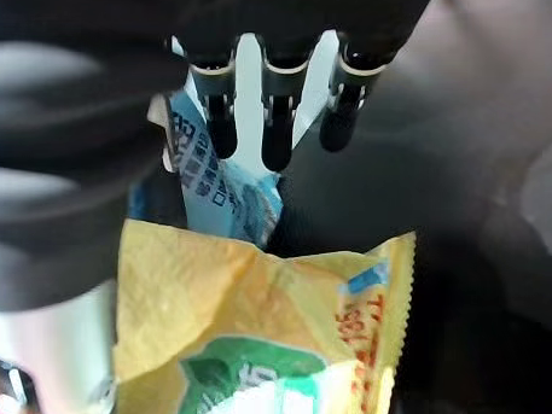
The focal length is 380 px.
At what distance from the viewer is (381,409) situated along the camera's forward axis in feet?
0.413

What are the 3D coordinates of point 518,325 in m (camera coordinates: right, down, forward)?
(0.087, 0.044, 0.150)

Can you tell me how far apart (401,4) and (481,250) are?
0.387 feet

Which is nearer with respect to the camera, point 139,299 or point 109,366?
point 109,366

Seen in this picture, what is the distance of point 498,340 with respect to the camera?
0.151 m

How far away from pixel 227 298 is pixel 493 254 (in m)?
0.107

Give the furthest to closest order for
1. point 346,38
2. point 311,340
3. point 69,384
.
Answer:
point 311,340
point 346,38
point 69,384

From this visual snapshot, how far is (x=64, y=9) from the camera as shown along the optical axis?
43mm

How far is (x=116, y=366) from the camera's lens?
124mm

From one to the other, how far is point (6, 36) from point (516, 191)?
7.17 inches

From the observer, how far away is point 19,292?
0.190ft

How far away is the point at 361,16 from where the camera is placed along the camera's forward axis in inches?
3.42

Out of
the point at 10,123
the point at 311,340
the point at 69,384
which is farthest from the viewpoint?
the point at 311,340

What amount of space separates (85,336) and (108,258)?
0.058 ft

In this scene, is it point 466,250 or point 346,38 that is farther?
point 466,250

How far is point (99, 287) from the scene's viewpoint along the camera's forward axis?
0.222ft

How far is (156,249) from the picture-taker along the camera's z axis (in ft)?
0.477

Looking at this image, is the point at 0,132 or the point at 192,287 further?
the point at 192,287

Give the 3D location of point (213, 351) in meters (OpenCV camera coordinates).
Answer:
(-0.022, 0.052, 0.132)

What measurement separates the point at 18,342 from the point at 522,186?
18.4cm

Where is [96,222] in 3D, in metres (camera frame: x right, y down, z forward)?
(-0.030, 0.002, 0.060)

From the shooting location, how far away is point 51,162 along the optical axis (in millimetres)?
51

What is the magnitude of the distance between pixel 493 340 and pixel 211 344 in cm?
10.4
